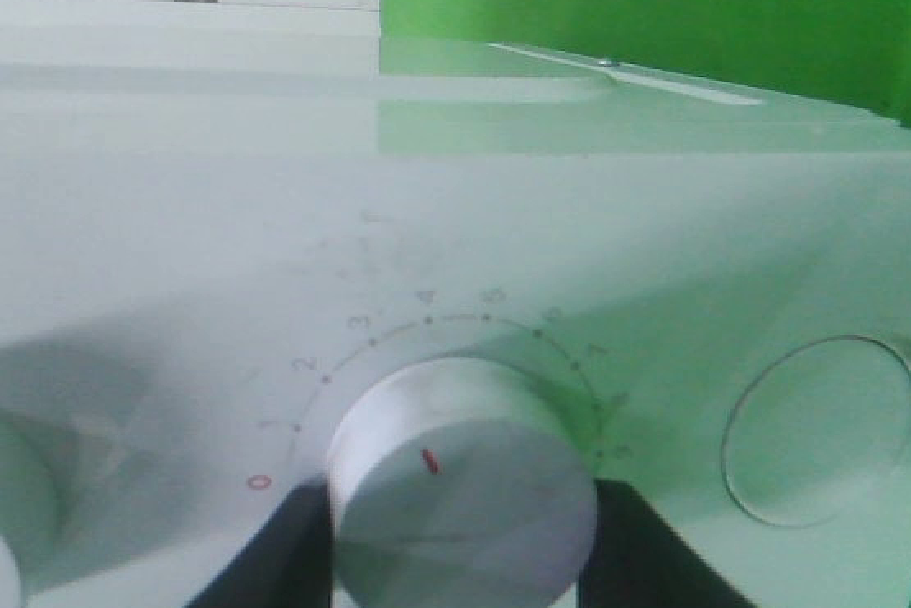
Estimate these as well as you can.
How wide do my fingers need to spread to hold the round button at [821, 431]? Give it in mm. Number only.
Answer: 35
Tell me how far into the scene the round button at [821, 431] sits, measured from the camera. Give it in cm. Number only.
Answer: 13.6
